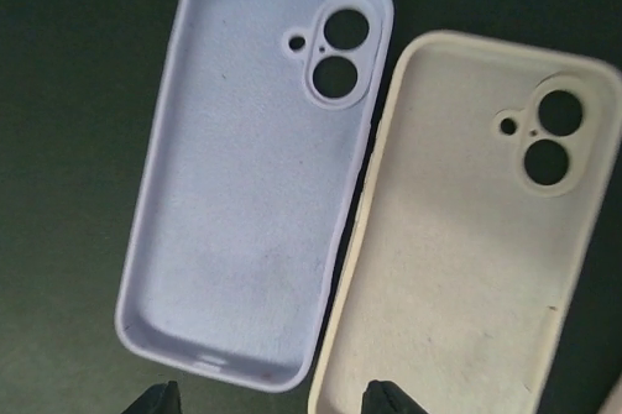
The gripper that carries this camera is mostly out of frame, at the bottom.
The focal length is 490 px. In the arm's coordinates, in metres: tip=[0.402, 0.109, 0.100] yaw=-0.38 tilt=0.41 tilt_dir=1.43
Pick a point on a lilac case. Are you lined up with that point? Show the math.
Lilac case: pixel (245, 174)
Spot straight below the gripper: (295, 314)
Offset right in the image ≈ -0.019 m
Offset up in the image ≈ 0.052 m
Image right, in the arm's axes = (cos(yaw), sin(yaw)) = (cos(-0.38), sin(-0.38)) = (0.929, -0.371)
Image up, in the arm's axes = (-sin(yaw), cos(yaw)) = (0.371, 0.929)
Move = offset right × image right + offset up × image up = -0.019 × (0.929, -0.371) + 0.052 × (0.371, 0.929) = (0.002, 0.055) m
Target = tip + move = (0.402, 0.109) + (0.002, 0.055) = (0.404, 0.164) m
Distance to move = √(0.002² + 0.055²) = 0.055 m
Lined up (within 0.02 m)? 0.055 ≥ 0.02, so no
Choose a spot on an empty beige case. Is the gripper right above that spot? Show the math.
Empty beige case: pixel (461, 250)
Spot straight below the gripper: (295, 314)
Offset right in the image ≈ 0.059 m
Offset up in the image ≈ 0.024 m
Image right, in the arm's axes = (cos(yaw), sin(yaw)) = (cos(-0.38), sin(-0.38)) = (0.929, -0.371)
Image up, in the arm's axes = (-sin(yaw), cos(yaw)) = (0.371, 0.929)
Move = offset right × image right + offset up × image up = 0.059 × (0.929, -0.371) + 0.024 × (0.371, 0.929) = (0.064, 0.000) m
Target = tip + move = (0.402, 0.109) + (0.064, 0.000) = (0.466, 0.109) m
Distance to move = √(0.064² + 0.000²) = 0.064 m
Lined up (within 0.02 m)? 0.064 ≥ 0.02, so no
